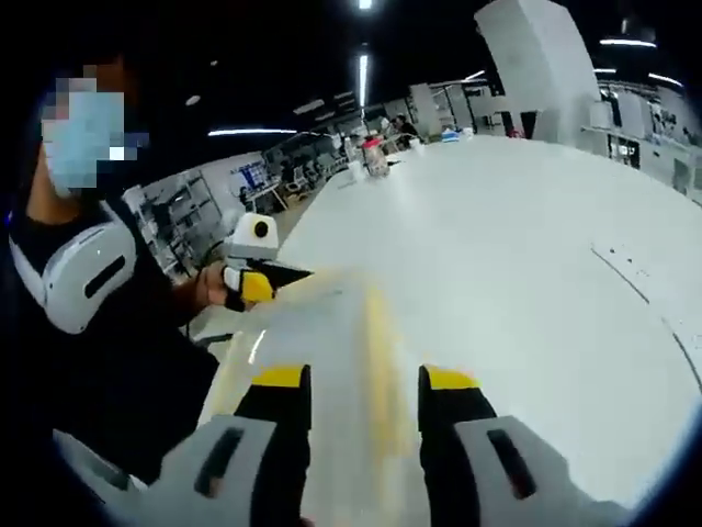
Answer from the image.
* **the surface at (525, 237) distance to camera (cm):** 28.2
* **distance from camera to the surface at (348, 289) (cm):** 33.8
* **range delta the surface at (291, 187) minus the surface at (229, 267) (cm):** 498.9
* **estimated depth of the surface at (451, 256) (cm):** 31.5
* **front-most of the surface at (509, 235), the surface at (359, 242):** surface at (509, 235)
